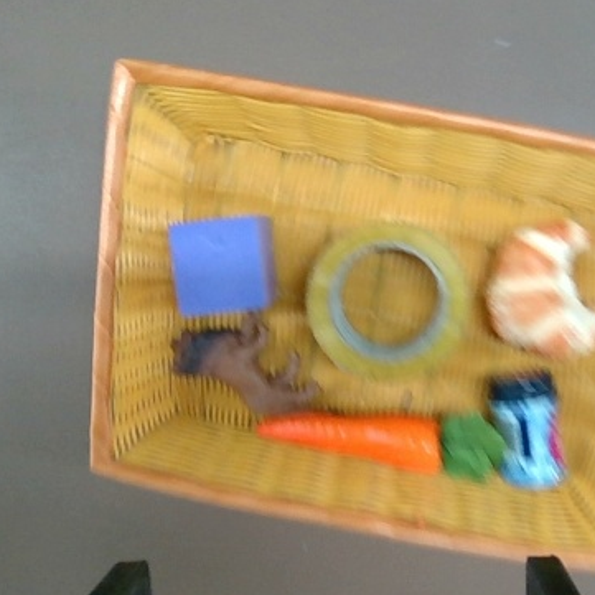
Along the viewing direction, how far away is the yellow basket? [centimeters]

45.0 cm.

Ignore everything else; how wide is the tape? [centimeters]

11.2 cm.

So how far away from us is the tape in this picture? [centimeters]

45.2 cm.

